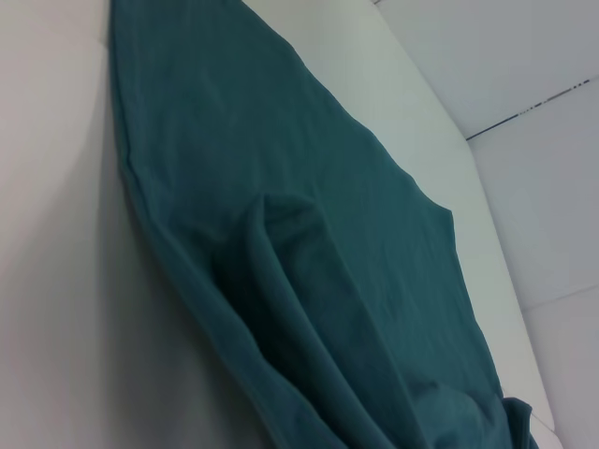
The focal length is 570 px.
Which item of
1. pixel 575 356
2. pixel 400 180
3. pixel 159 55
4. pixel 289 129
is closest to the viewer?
pixel 159 55

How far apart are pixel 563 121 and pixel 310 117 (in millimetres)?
734

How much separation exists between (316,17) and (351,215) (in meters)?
0.261

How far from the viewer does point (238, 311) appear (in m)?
0.282

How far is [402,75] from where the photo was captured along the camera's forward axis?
87.6 centimetres

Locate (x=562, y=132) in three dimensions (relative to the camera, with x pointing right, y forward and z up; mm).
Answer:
(481, 1027, 172)

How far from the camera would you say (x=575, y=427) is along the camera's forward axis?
0.805 metres

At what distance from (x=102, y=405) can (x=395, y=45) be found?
82.9 cm

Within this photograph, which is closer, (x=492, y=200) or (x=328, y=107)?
(x=328, y=107)

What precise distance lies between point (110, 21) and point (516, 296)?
0.813m

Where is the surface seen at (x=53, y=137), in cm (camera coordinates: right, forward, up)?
(-9.9, 23.9, 3.8)

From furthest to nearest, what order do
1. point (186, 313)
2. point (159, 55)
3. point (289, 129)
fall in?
point (289, 129) > point (159, 55) > point (186, 313)

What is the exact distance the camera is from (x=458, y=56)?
0.983 metres

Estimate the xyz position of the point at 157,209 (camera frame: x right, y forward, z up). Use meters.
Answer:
(-0.064, 0.270, 0.009)

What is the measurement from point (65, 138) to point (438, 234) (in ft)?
1.675

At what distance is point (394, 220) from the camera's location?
0.563 m

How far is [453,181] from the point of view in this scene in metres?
0.881

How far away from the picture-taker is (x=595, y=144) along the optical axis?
975mm

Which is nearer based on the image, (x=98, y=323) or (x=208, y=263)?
(x=98, y=323)

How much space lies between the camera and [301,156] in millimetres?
437

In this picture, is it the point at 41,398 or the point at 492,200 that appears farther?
the point at 492,200

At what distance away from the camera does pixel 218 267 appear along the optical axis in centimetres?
29.0

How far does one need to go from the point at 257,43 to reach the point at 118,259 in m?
0.265
